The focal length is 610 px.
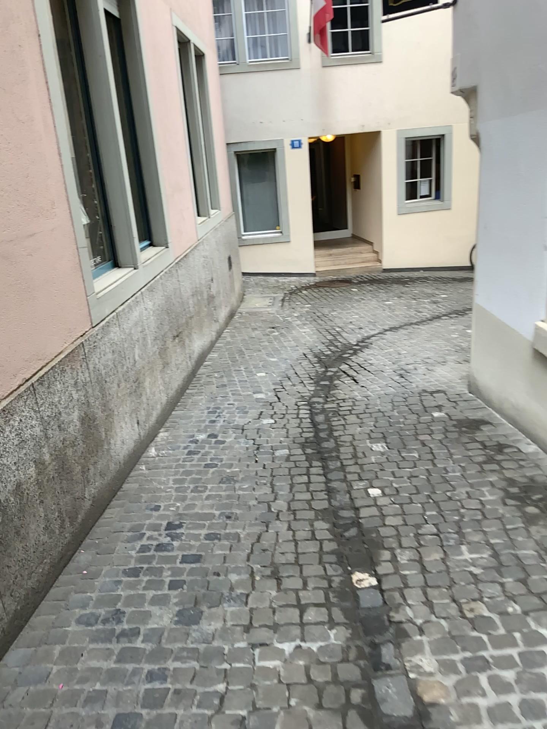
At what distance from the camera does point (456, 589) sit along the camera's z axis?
96.7 inches

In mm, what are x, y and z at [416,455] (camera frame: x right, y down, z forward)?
(898, 620, 3789)

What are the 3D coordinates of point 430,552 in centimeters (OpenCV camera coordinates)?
(71, 89, 274)

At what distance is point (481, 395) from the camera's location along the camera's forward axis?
15.1 feet

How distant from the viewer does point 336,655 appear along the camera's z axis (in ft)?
7.09

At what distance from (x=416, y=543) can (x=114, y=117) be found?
3.30 metres

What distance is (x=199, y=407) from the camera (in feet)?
16.3

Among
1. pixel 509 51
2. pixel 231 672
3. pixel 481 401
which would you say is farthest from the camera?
pixel 481 401

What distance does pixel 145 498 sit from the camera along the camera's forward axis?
3.47 metres

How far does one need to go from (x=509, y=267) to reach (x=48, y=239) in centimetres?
278

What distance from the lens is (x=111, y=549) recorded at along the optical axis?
2.94 metres

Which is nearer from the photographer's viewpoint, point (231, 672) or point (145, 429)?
point (231, 672)

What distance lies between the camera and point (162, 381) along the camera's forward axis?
4.79 meters

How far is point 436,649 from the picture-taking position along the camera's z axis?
214cm

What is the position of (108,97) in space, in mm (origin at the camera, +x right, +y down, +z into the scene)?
(-1099, -1740, 4062)

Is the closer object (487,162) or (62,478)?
(62,478)

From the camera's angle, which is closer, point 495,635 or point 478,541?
point 495,635

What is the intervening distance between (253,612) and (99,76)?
3407 mm

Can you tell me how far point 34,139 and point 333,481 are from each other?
2.38 meters

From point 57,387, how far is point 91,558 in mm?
826

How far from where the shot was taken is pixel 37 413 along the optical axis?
2.68 metres

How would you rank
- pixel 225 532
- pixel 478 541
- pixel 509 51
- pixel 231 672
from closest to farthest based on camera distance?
1. pixel 231 672
2. pixel 478 541
3. pixel 225 532
4. pixel 509 51

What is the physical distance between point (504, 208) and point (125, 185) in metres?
2.57
